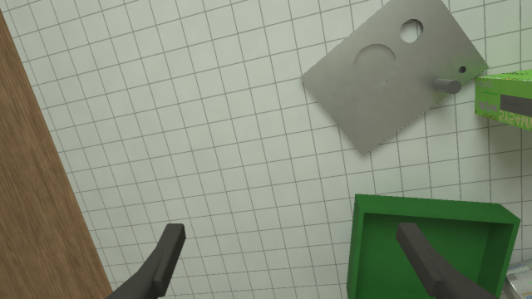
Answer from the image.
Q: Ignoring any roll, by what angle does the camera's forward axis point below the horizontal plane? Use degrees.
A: 72 deg.
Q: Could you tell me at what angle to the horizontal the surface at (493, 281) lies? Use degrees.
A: 90 deg.
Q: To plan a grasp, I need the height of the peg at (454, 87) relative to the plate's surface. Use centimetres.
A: 4 cm.
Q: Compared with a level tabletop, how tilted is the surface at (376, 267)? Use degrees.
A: 0 deg.
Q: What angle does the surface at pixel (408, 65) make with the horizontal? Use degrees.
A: 0 deg.
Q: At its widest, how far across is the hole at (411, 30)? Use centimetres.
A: 3 cm.
